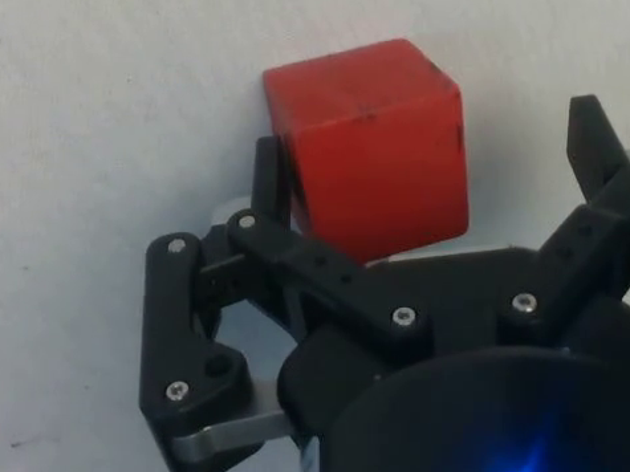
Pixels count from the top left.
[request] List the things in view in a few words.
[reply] Red cube, black gripper, pale surface
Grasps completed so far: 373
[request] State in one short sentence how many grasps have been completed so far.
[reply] So far, 373 grasps have been completed.
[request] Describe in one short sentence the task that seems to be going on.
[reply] A robot gripper seems to be positioned to grasp a red cube.
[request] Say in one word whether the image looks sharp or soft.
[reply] Soft
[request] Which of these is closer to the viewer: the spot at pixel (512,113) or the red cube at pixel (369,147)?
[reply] The red cube at pixel (369,147).
